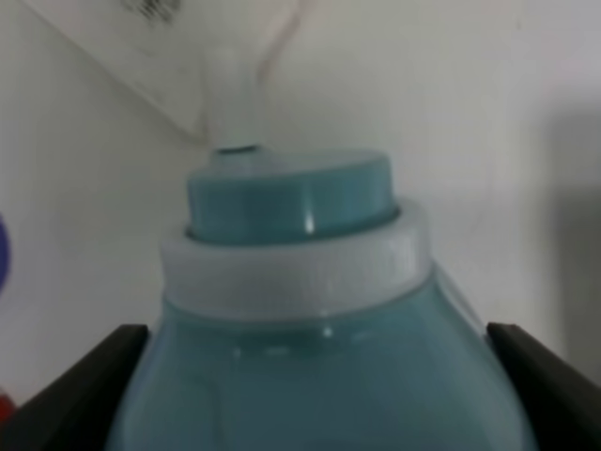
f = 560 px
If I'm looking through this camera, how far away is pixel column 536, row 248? 22.8 centimeters
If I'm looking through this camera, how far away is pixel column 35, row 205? 27.7 centimeters
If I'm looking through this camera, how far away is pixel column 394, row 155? 23.9 centimeters
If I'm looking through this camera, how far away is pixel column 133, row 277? 26.7 centimeters
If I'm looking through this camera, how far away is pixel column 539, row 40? 21.6 centimeters
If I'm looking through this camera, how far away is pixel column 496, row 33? 22.1 centimeters
